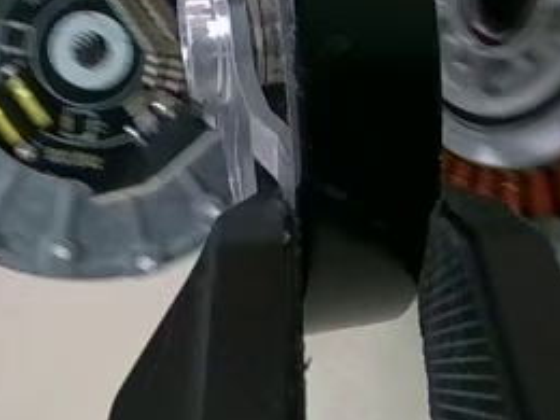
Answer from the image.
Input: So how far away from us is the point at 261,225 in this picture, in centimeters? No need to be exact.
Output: 8 cm or so.
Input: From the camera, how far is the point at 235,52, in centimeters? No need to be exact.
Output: About 14 cm from the camera.
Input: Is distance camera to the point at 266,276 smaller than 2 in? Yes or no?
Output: no
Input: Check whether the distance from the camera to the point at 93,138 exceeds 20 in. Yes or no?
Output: no
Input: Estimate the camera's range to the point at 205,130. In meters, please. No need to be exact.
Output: Maybe 0.17 m.
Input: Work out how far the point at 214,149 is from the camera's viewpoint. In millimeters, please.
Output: 173 mm, roughly.
